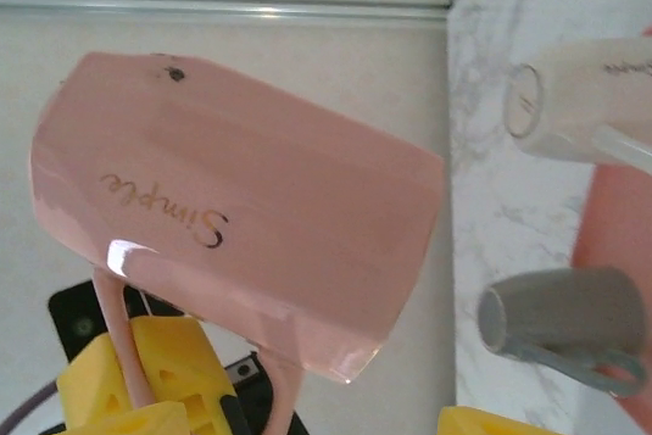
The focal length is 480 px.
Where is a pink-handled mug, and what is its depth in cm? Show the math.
Location: (209, 190)
Endpoints: (32, 190), (385, 337)
Apparent size = √((385 − 32)² + (337 − 190)²) = 382 px
Physical size ≈ 10.3 cm
Depth = focal length × physical size ÷ apparent size = 480 × 10.3 ÷ 382 = 12.9 cm
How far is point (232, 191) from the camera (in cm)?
12.2
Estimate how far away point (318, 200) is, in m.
0.124
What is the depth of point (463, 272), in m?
0.694
